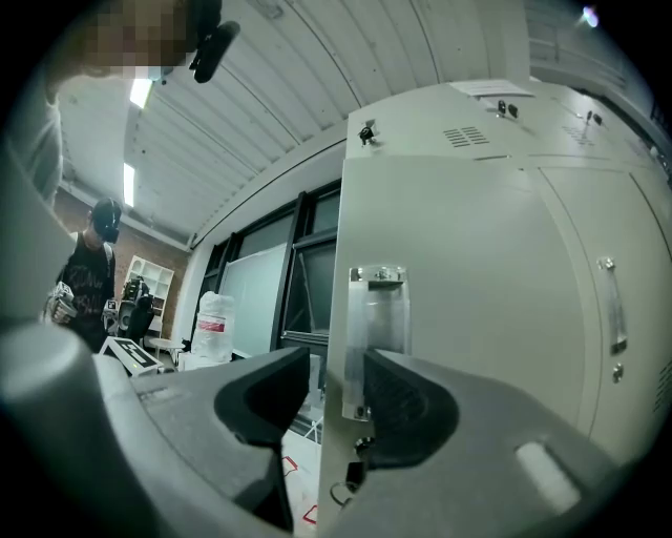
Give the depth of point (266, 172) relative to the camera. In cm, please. Depth: 172.7 centimetres.
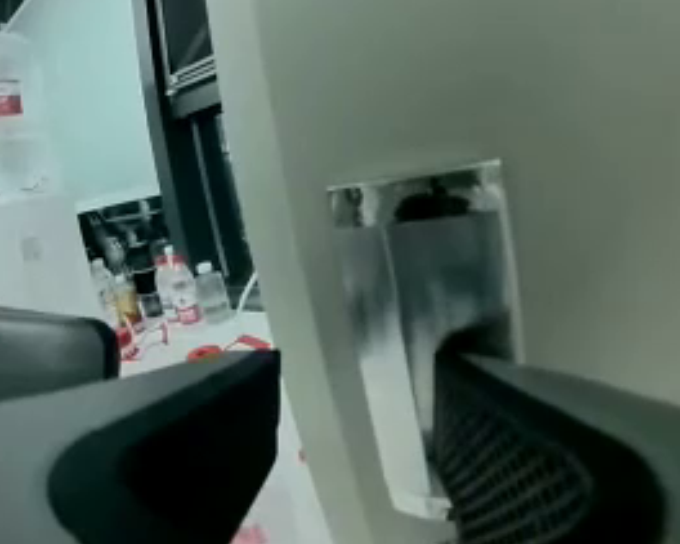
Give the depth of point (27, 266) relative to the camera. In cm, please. Depth: 88.9 centimetres.
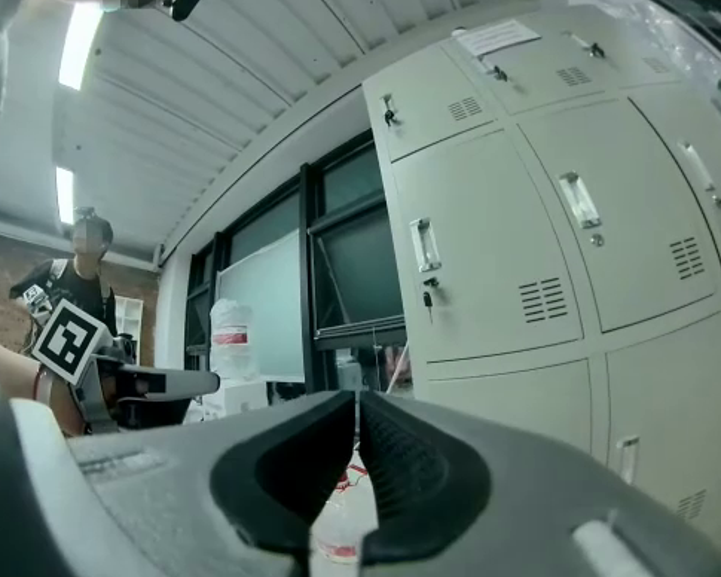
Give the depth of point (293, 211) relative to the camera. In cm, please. Depth: 203.9 centimetres.
